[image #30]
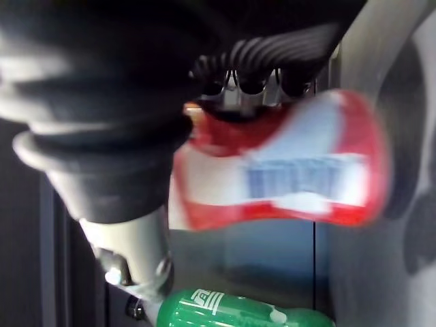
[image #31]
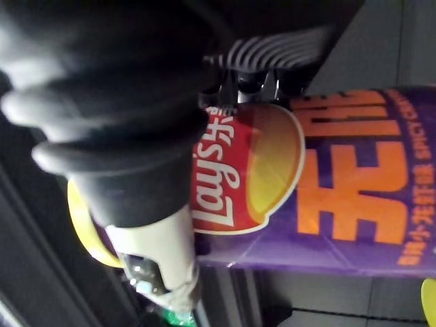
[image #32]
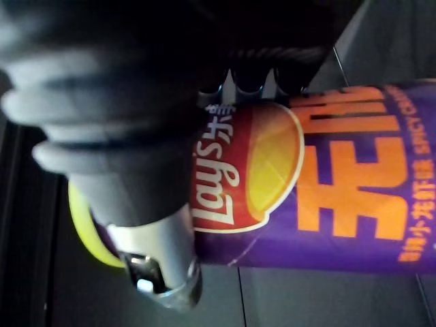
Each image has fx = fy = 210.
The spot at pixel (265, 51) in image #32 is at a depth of 7 cm.
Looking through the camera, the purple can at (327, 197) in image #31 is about 8 cm away.
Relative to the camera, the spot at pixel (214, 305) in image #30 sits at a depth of 23 cm.
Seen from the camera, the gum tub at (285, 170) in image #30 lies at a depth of 9 cm.
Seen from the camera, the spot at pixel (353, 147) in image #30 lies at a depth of 8 cm.
